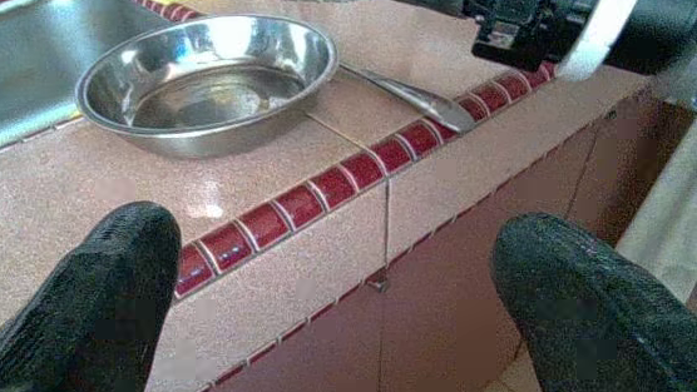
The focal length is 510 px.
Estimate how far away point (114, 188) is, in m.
0.251
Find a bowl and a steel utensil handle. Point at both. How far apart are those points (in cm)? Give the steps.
Bowl: at (208, 75), depth: about 33.3 cm
Steel utensil handle: at (410, 97), depth: about 28.3 cm
Difference in the image plane: about 12.4 cm
Depth difference = 33.3 - 28.3 = 5.0 cm
Straight-line distance = sqrt(difference in the image plane^2 + depth difference^2) = sqrt(12.4^2 + 5.0^2) = 13.4 cm
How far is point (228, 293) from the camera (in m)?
0.217
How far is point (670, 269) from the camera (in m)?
0.751
